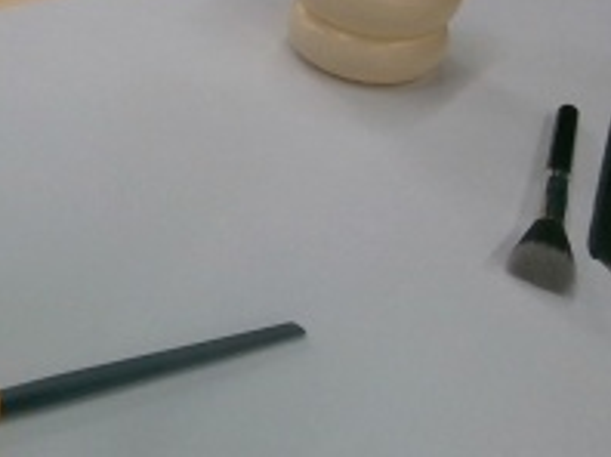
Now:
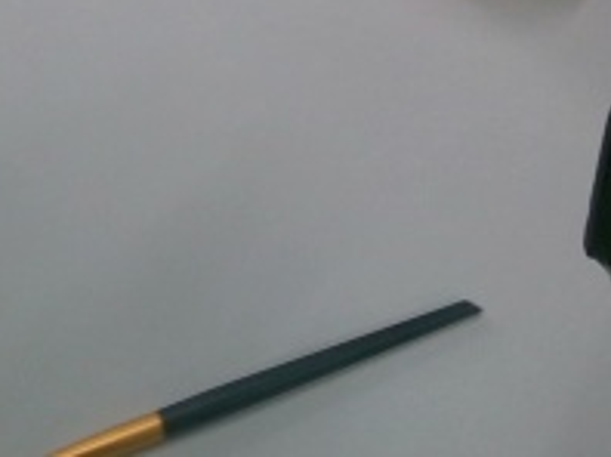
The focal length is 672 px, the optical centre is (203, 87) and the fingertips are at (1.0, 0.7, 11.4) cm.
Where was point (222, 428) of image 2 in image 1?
[54, 410]
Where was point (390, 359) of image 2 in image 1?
[217, 366]
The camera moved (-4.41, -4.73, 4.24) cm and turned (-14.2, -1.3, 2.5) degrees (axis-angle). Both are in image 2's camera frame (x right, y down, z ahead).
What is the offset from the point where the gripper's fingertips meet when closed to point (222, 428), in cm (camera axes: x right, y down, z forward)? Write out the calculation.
Same point in image 1: (54, 410)
Lens distortion: small
Without the rotation = (54, 410) rotated by (14.2, 1.3, -2.5) degrees = (91, 228)
Disparity in y = 228 − 428 = -200 px
Pixels from centre = 228 − 87 = 141 px
Depth = (focal length × move down − pixels from centre × move ahead) ÷ disparity = (672 × (-4.73) − 141 × 4.24) ÷ (-200) = (-3178.56 − 597.84) ÷ (-200) = -3776.4 ÷ (-200) = 18.9 cm
Right of the camera = (x − centre x) × depth ÷ focal length = (222 − 203) × 18.9 ÷ 672 = 0.5 cm
Down from the camera = (y − centre y) × depth ÷ focal length = (428 − 87) × 18.9 ÷ 672 = 9.6 cm
Offset = (right, down, depth) − fingertips = (0.5, 9.6, 18.9) − (1.0, 0.7, 11.4) = (-0.5, 8.9, 7.5) cm
Between the fingers? no
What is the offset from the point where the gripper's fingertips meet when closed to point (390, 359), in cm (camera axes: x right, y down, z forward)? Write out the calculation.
Same point in image 1: (217, 366)
Lens distortion: small
Without the rotation = (217, 366) rotated by (14.2, 1.3, -2.5) degrees = (239, 185)
Disparity in y = 185 − 359 = -174 px
Pixels from centre = 185 − 87 = 98 px
Depth = (focal length × move down − pixels from centre × move ahead) ÷ disparity = (672 × (-4.73) − 98 × 4.24) ÷ (-174) = (-3178.56 − 415.52) ÷ (-174) = -3594.08 ÷ (-174) = 20.7 cm
Right of the camera = (x − centre x) × depth ÷ focal length = (390 − 203) × 20.7 ÷ 672 = 5.8 cm
Down from the camera = (y − centre y) × depth ÷ focal length = (359 − 87) × 20.7 ÷ 672 = 8.4 cm
Offset = (right, down, depth) − fingertips = (5.8, 8.4, 20.7) − (1.0, 0.7, 11.4) = (4.8, 7.7, 9.3) cm
Between the fingers? no
